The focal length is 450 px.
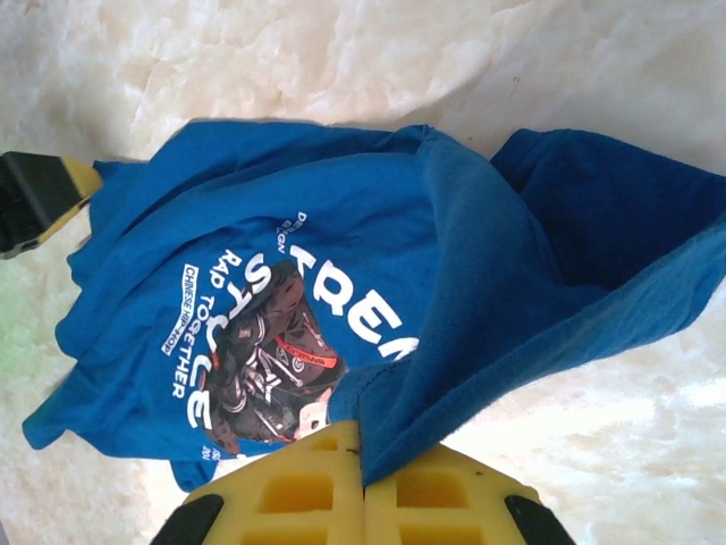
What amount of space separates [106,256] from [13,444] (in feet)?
1.29

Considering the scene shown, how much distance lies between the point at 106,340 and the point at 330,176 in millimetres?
291

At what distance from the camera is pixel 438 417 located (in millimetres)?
83

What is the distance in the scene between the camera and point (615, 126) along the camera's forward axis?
22.9 centimetres

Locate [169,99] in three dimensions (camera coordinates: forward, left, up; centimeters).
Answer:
(36.5, 15.9, 14.6)

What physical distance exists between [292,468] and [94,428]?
0.47 m

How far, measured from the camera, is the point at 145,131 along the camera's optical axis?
38.3 cm

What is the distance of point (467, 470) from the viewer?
0.07 metres

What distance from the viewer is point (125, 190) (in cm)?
39.5

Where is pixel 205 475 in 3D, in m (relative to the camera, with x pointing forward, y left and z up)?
(0.414, 0.147, -0.185)

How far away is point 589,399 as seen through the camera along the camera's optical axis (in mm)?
257

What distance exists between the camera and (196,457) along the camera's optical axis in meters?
0.39

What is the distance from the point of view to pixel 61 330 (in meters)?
0.45

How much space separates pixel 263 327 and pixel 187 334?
9.9cm

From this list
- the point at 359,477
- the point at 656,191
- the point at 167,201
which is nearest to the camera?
the point at 359,477

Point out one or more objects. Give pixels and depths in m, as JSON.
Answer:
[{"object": "blue fabric", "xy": [284, 261], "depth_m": 0.316}]

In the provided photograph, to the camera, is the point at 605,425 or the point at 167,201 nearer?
the point at 605,425

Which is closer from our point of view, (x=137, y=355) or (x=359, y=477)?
(x=359, y=477)
